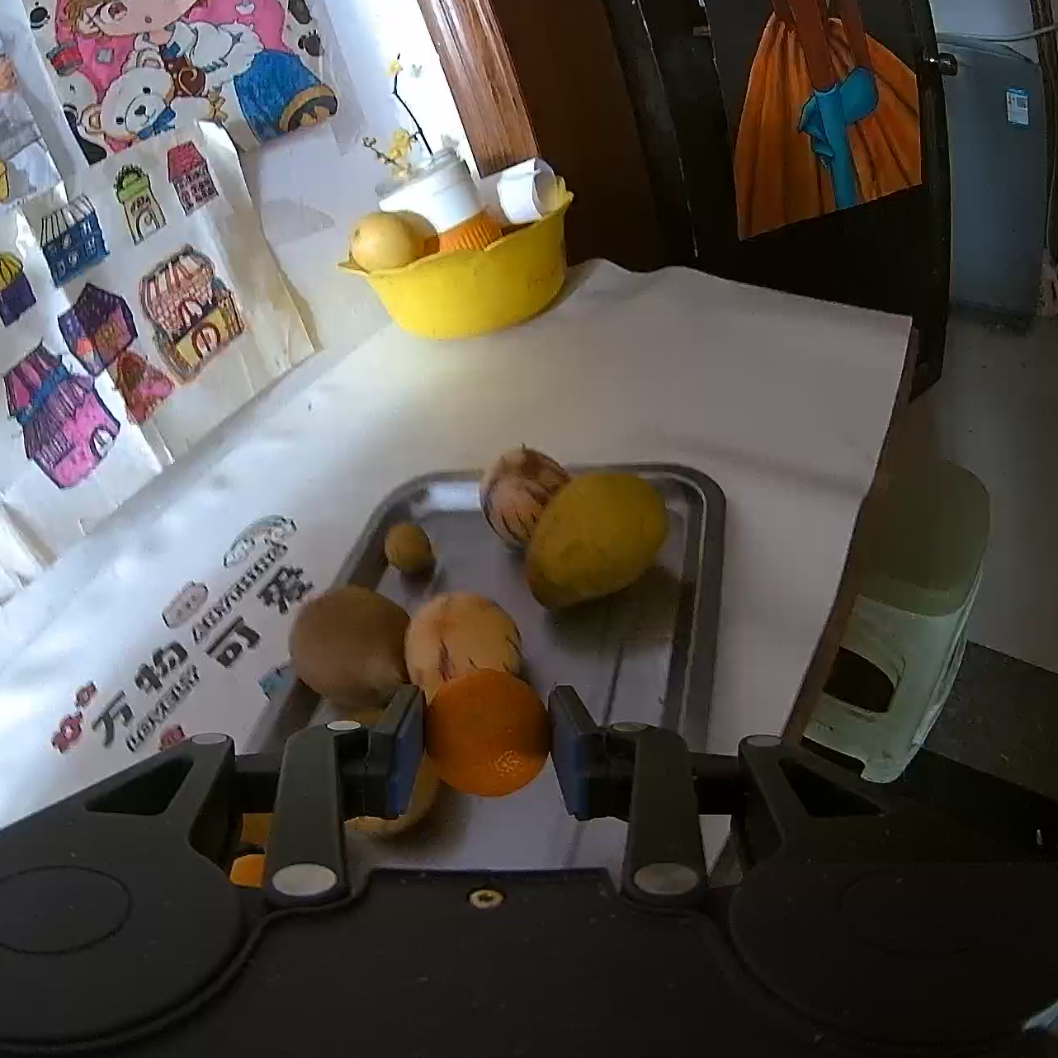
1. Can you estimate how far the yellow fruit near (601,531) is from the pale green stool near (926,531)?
Approximately 50.1 centimetres.
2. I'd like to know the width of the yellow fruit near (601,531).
Approximately 6.5 centimetres.
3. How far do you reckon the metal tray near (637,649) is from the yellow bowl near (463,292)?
Approximately 32.6 centimetres.
